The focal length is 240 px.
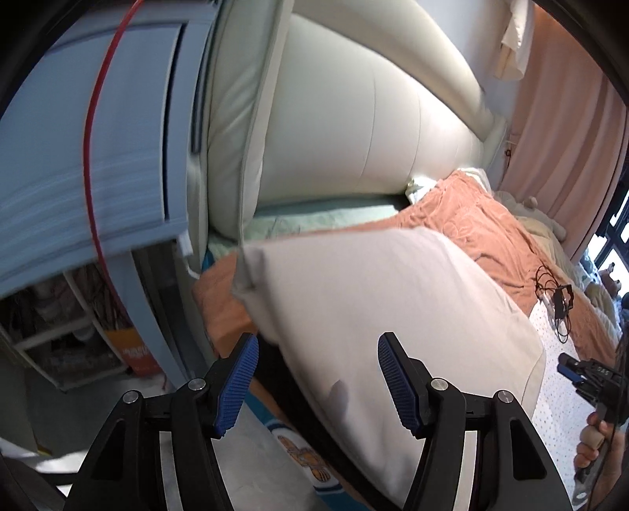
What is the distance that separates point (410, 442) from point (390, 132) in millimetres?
541

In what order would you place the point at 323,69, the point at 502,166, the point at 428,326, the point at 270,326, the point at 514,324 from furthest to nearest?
the point at 502,166
the point at 323,69
the point at 514,324
the point at 428,326
the point at 270,326

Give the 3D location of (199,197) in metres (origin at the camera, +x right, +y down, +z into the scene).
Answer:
(-0.151, -0.099, 0.278)

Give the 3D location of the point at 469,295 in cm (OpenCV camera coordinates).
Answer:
(19.5, 2.8, 26.1)

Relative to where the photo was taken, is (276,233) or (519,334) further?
(276,233)

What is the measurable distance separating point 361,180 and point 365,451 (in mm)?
493

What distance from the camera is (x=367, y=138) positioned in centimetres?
41.8

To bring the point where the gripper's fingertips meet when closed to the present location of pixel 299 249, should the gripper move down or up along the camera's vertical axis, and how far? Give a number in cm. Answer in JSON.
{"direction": "up", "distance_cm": 5.7}

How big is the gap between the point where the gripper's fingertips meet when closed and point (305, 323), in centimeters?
3.8

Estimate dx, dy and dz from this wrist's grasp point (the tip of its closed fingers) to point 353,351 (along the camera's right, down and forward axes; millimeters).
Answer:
(27, 21, 33)

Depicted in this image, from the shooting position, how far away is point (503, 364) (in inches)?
7.65

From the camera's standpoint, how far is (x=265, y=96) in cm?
23.3

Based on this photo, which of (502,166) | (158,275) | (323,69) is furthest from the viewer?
(502,166)

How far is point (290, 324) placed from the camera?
16.4 centimetres

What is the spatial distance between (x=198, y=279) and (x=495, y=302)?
0.430m

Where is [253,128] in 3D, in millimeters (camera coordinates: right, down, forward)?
(-75, -175, 248)

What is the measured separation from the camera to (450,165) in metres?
0.750

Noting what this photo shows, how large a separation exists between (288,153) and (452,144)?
2.307 feet

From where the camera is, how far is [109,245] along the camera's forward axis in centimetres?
12.6

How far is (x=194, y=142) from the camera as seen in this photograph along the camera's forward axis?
0.782 ft

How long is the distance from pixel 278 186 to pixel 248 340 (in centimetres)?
33.1

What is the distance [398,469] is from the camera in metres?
0.104

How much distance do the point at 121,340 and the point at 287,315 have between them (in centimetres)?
47.6

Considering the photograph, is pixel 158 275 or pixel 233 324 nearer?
pixel 233 324

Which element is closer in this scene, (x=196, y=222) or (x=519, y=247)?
(x=196, y=222)

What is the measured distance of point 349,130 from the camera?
1.248 ft

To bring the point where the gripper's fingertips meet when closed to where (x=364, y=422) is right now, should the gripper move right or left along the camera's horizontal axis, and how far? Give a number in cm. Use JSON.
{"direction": "right", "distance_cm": 3.0}
